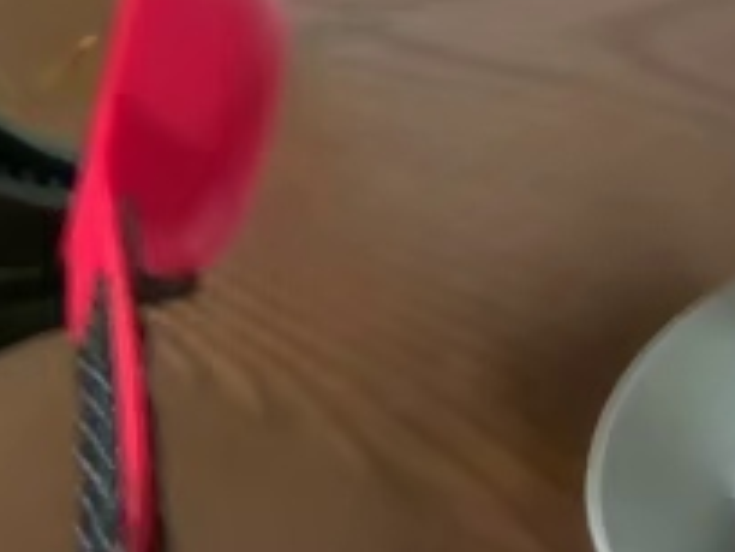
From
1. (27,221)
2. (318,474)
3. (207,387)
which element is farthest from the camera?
(207,387)

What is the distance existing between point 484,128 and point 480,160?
24 mm

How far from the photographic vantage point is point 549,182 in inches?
19.69

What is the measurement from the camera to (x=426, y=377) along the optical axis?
17.63 inches

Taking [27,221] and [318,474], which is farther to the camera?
[318,474]

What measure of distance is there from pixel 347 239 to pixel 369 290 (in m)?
0.045

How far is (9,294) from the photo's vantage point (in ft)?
0.671

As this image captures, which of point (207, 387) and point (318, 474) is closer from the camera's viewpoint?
point (318, 474)

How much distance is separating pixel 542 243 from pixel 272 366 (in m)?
0.126

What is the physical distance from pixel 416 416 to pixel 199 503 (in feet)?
0.312

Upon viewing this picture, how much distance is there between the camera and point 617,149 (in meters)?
0.493

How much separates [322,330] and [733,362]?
0.799 feet

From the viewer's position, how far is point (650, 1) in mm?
567

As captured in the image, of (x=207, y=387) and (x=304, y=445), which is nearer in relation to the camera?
(x=304, y=445)

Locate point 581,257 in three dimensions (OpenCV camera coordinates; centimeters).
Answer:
(8.2, -0.7, 45.4)

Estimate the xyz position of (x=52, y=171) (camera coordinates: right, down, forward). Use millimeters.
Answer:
(-60, -20, 221)

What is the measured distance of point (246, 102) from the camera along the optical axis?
0.612 feet

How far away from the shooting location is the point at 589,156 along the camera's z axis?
49.9 centimetres

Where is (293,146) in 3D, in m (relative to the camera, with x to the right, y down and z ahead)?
(-0.041, -0.070, 0.641)

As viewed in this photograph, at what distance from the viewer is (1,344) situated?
20.3 centimetres

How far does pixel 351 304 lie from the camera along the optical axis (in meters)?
0.506

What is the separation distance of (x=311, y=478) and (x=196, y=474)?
0.198 ft

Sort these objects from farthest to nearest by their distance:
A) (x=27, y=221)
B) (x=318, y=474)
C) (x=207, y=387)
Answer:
1. (x=207, y=387)
2. (x=318, y=474)
3. (x=27, y=221)
